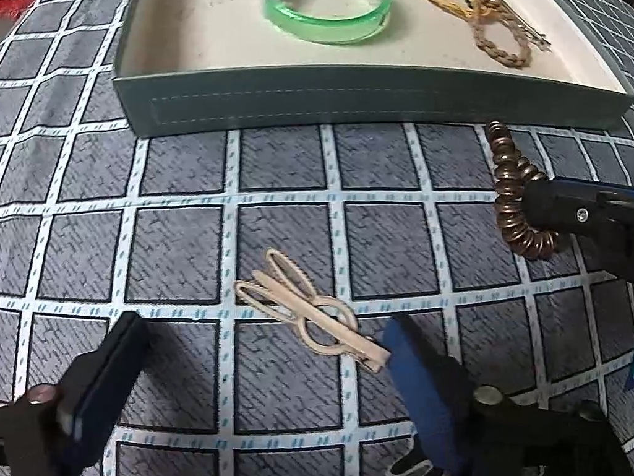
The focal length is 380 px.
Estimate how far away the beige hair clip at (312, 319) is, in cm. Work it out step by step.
Real size ~ 1.7 cm
Opposite edges: (299, 336), (331, 296)
Size in pixels = sqrt((331 - 299)**2 + (336 - 296)**2) = 51 px
Depth = focal length * real size / size in pixels = 380 * 1.7 / 51 = 12.7 cm
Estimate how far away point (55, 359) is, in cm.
11.5
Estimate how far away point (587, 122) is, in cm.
16.3
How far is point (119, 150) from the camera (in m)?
0.15
